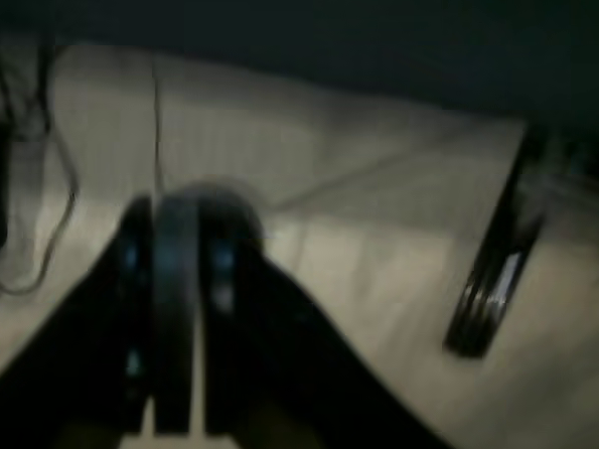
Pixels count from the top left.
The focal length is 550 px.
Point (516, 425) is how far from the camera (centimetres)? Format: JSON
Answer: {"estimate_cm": 59.0}
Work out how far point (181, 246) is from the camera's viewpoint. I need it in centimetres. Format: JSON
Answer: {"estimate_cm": 9.0}
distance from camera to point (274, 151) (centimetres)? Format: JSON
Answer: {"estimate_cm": 45.6}
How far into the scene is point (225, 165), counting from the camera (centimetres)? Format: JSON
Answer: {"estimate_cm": 44.6}
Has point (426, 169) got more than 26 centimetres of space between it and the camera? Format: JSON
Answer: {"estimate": true}
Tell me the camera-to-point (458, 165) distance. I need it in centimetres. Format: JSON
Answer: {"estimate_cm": 50.6}
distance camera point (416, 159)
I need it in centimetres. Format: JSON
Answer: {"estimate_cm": 49.4}
